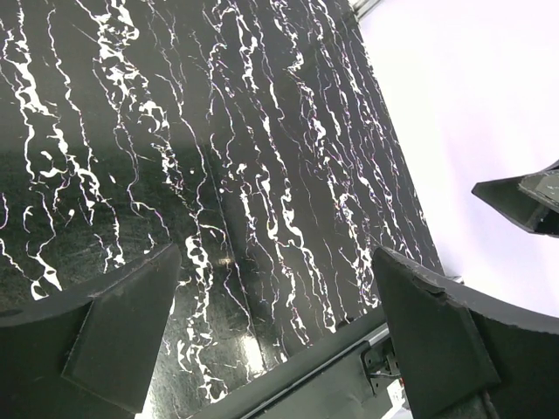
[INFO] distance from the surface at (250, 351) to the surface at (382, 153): 20.1 inches
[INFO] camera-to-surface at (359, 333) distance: 22.7 inches
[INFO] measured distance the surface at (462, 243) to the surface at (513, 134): 10.5 inches
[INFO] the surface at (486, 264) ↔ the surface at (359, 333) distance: 16.0 inches
